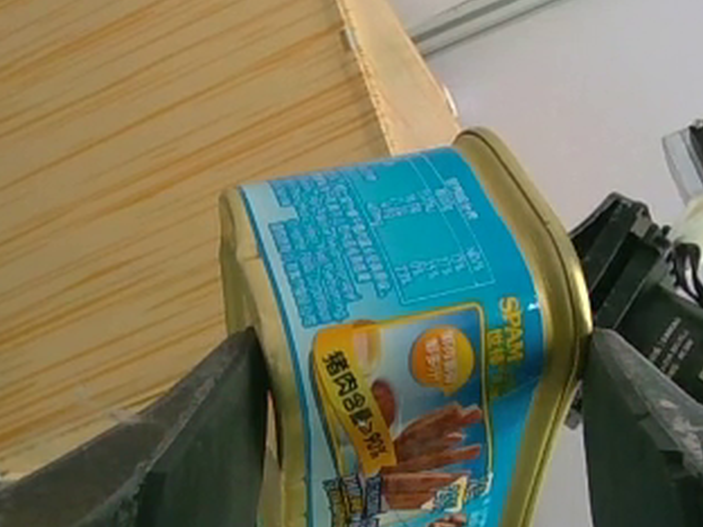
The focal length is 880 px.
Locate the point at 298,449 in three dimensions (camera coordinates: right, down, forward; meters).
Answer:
(-0.008, 0.029, 0.142)

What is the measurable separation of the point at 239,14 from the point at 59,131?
13.3 centimetres

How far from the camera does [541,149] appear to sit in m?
0.90

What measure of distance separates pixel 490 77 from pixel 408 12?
114 millimetres

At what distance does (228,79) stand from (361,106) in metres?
0.09

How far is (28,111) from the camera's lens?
0.57 m

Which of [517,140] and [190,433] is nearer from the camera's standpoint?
[190,433]

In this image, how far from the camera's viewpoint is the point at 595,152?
88.7 centimetres

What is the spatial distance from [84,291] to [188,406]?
43.5 centimetres

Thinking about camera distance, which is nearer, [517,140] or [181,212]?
[181,212]

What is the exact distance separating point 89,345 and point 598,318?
0.29m

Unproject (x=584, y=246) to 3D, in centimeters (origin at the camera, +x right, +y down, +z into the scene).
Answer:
(10.5, -0.8, 38.8)

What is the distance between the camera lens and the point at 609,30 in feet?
2.97

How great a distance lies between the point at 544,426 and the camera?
15.3cm

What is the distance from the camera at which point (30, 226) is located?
54.7 cm

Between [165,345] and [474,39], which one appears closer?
[165,345]

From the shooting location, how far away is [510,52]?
3.049 feet

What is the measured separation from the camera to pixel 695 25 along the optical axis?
882 mm

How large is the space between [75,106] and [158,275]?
0.13 m

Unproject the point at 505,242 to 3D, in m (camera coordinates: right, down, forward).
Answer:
(0.026, -0.004, 0.146)

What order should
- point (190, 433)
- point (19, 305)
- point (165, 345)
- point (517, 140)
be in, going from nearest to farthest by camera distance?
1. point (190, 433)
2. point (165, 345)
3. point (19, 305)
4. point (517, 140)

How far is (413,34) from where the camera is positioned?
937 mm

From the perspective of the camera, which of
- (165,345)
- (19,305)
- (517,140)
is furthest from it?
(517,140)
